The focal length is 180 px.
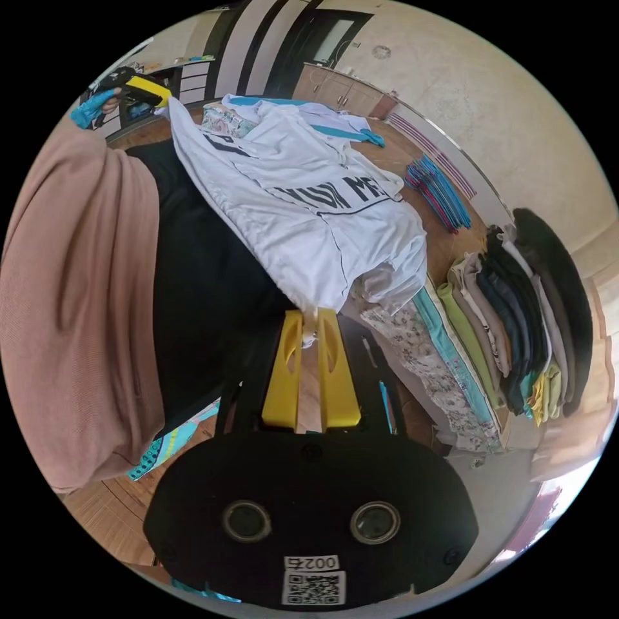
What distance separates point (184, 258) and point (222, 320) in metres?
0.077

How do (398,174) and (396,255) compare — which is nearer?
(396,255)

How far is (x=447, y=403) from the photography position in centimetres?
77.7

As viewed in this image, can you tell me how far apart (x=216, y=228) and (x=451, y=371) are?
0.925 metres

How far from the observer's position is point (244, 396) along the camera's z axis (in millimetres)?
65

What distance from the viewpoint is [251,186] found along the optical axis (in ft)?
0.880

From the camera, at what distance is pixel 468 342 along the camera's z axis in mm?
562

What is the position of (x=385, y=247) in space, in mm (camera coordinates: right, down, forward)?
(215, -187, 482)

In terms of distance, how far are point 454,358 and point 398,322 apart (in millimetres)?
300

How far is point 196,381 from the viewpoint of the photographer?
149 mm

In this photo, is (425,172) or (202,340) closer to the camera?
(202,340)

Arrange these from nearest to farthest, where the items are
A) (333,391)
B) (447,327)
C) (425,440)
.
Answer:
(333,391) < (447,327) < (425,440)

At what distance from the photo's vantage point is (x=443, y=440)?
1.216 meters

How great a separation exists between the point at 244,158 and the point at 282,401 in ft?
1.644

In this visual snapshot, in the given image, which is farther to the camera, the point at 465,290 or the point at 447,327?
the point at 447,327

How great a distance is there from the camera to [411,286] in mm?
561

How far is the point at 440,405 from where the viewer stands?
0.837 metres

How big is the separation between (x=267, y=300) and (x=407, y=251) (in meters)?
0.481

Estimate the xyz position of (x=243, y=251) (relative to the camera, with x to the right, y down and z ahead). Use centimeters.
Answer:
(-7.8, -7.0, 19.1)

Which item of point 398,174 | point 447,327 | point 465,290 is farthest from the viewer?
point 398,174

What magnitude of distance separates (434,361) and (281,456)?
34.08 inches

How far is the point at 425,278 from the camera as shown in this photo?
1.796ft

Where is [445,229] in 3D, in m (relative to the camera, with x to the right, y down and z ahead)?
(0.753, -0.465, 0.787)
